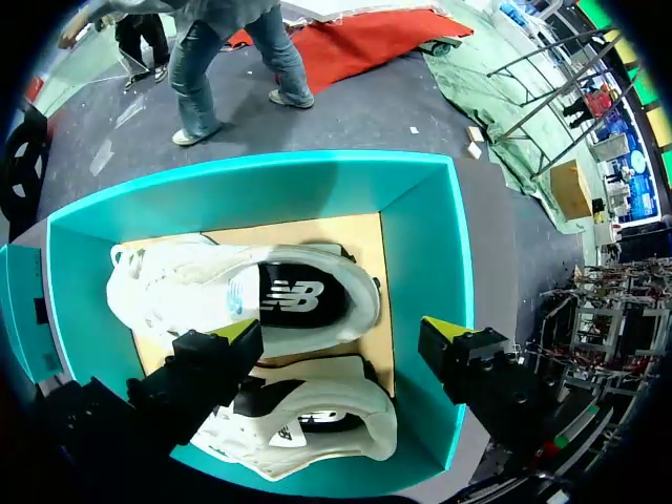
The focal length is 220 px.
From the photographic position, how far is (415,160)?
125 millimetres

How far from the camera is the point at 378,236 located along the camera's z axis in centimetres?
25.6

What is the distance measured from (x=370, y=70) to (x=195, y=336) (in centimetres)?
167.1

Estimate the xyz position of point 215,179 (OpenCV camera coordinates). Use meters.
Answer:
(-0.072, -0.036, 0.110)

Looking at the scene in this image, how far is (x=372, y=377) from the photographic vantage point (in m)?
0.23

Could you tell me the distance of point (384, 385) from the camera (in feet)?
0.80

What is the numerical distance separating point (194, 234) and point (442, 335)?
0.25m

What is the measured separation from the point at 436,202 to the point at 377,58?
152.6cm

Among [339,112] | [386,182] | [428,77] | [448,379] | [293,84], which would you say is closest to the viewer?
[448,379]

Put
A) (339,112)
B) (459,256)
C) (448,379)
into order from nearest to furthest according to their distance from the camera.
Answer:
1. (448,379)
2. (459,256)
3. (339,112)

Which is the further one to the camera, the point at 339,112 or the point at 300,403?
the point at 339,112

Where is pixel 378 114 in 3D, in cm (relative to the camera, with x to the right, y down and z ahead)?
(22.3, -75.4, 116.0)

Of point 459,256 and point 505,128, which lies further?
point 505,128

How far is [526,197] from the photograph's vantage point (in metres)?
1.37

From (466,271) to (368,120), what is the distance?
124.8cm

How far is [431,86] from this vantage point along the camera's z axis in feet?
4.18

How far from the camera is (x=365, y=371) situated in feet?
0.74

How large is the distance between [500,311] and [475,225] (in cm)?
16.2

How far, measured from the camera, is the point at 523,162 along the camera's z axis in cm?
133.7

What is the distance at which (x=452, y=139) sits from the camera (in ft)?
4.10

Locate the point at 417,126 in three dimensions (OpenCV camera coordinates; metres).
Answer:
(0.477, -0.721, 1.203)

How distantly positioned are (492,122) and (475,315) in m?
1.71

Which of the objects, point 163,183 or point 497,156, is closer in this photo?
point 163,183
